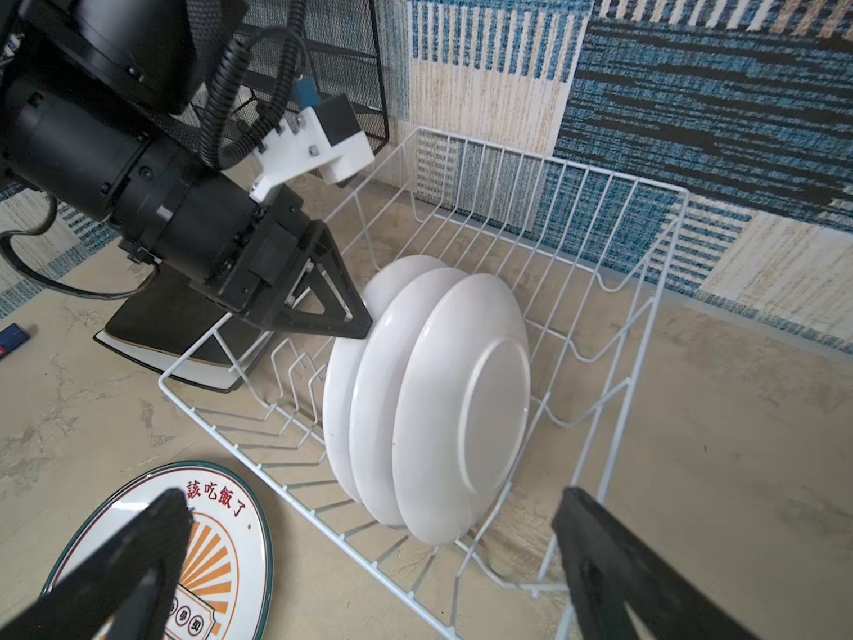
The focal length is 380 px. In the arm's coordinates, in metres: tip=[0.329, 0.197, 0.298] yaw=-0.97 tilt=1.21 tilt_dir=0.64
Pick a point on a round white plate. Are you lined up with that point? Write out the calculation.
Round white plate: pixel (464, 397)
Spot straight below the gripper: (404, 620)
Gap right in the image ≈ 0.049 m
Gap up in the image ≈ 0.098 m
Image right, in the arm's axes = (cos(yaw), sin(yaw)) = (cos(-0.97), sin(-0.97)) = (0.565, -0.825)
Image up, in the arm's axes = (-sin(yaw), cos(yaw)) = (0.825, 0.565)
Move = gap right * image right + gap up * image up = 0.049 * (0.565, -0.825) + 0.098 * (0.825, 0.565) = (0.109, 0.015) m
Goal = tip + move = (0.329, 0.197) + (0.109, 0.015) = (0.438, 0.212) m
Length of the move = sqrt(0.109^2 + 0.015^2) = 0.110 m
Lined up (within 0.02 m)? 0.110 >= 0.02, so no
